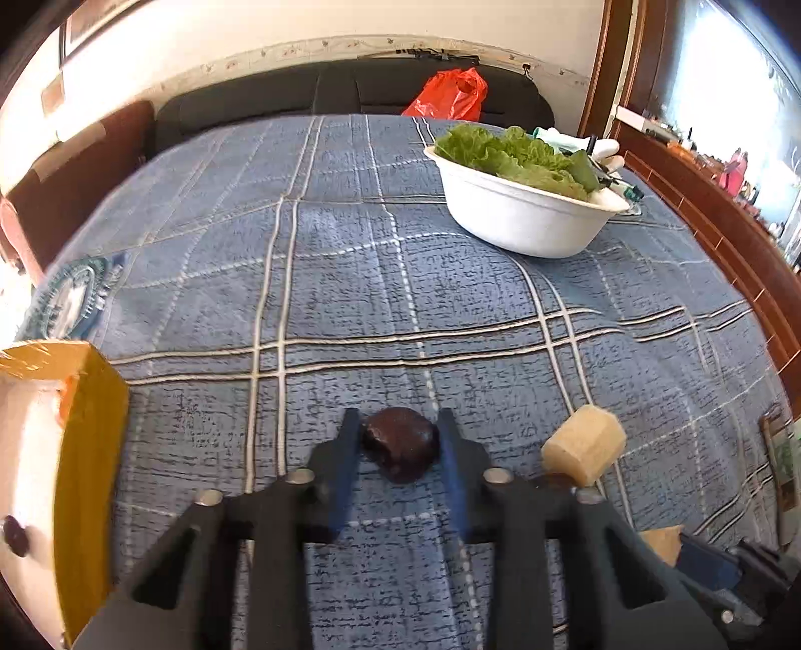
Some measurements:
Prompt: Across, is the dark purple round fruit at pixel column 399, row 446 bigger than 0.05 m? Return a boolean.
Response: False

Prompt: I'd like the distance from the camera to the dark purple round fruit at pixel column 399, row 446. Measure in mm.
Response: 102 mm.

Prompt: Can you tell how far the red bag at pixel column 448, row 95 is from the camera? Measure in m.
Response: 0.685 m.

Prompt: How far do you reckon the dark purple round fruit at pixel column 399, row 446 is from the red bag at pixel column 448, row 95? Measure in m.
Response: 0.951 m.

